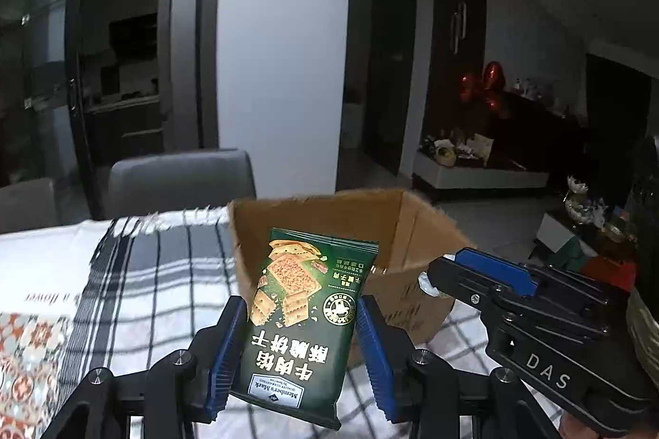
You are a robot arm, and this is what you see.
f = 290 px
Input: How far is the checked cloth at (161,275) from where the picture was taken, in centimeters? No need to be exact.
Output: 43 centimeters.
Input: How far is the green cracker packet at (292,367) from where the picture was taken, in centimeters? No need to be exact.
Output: 10 centimeters.
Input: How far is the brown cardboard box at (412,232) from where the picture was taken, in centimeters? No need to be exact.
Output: 37 centimeters.
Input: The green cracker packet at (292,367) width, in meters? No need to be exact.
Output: 0.04 meters.
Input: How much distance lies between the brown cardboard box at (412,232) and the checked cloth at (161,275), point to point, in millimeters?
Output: 392 millimeters.
